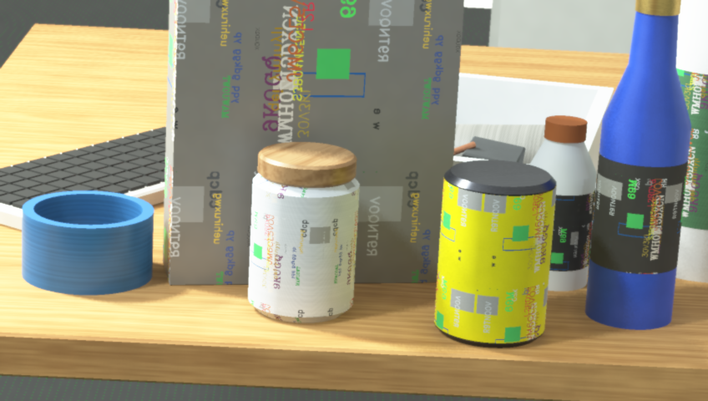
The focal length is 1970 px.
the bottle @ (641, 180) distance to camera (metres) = 1.31
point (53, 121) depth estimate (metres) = 1.81
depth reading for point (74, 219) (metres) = 1.42
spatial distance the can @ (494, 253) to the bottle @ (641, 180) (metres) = 0.12
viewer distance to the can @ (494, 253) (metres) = 1.27
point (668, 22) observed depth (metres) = 1.30
